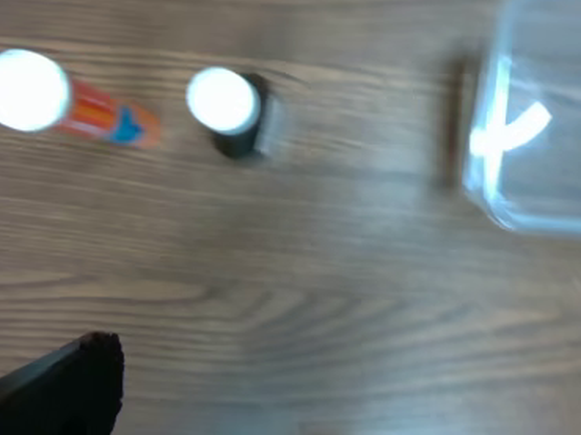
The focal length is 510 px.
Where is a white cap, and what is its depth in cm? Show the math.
Location: (24, 85)
Edge pixels: (11, 127), (35, 54)
Size in the image = sqrt((35 - 11)^2 + (127 - 54)^2) = 77 px
Actual size: about 3.3 cm
Distance = focal length * actual size / size in the image = 510 * 3.3 / 77 = 21.9 cm
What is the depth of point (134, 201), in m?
0.352
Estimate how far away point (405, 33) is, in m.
0.362
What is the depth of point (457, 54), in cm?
36.3
